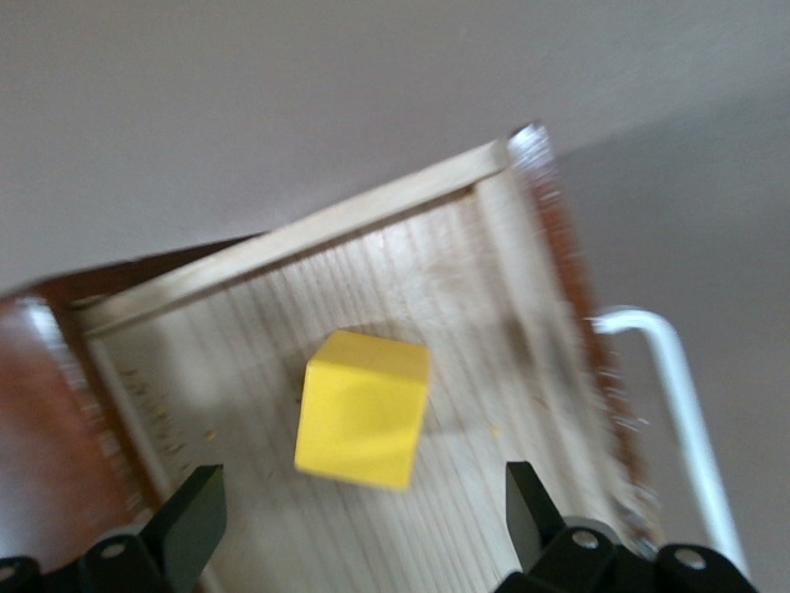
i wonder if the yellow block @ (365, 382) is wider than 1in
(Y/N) Y
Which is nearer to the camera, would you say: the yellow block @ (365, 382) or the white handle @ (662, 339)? The yellow block.
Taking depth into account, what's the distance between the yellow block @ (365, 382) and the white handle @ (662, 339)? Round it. It comes to 23cm.
